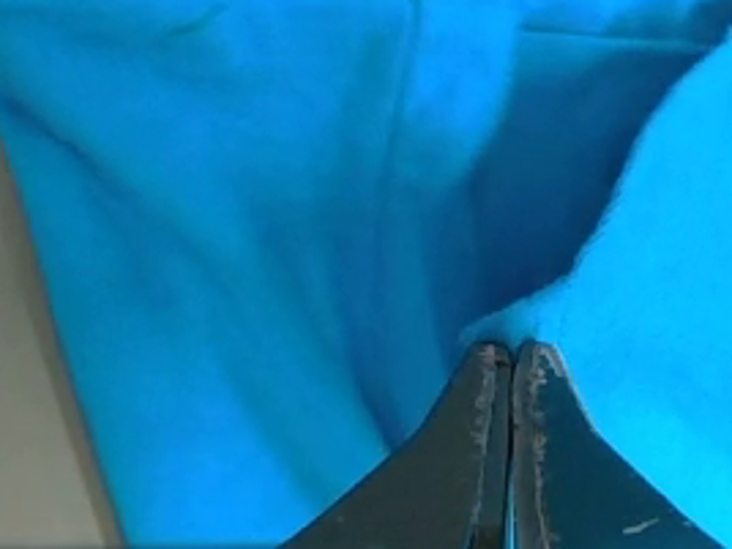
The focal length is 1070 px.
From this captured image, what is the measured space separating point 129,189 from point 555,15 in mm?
93

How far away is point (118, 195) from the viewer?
166mm

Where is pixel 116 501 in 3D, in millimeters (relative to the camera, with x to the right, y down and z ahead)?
(-40, 37, 182)

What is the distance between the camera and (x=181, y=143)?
16.4cm

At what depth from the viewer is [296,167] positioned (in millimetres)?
174

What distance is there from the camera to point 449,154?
0.595 feet

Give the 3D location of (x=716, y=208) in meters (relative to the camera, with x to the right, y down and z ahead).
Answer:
(0.078, -0.015, 0.230)

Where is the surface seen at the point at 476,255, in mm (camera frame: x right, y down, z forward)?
(21, -4, 199)

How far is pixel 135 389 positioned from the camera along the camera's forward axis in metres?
0.176

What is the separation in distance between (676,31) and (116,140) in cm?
12.6

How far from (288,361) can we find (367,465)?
0.080 feet

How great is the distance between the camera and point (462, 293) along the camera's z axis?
0.197 m

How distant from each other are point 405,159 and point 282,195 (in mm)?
21

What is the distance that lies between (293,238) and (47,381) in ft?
0.143

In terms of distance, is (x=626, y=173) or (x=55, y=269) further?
(x=626, y=173)

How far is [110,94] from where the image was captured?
0.515 ft

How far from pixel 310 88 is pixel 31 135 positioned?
0.041 m

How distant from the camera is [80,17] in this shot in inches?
5.93

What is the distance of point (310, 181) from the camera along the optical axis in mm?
175

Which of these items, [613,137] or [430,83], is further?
[613,137]
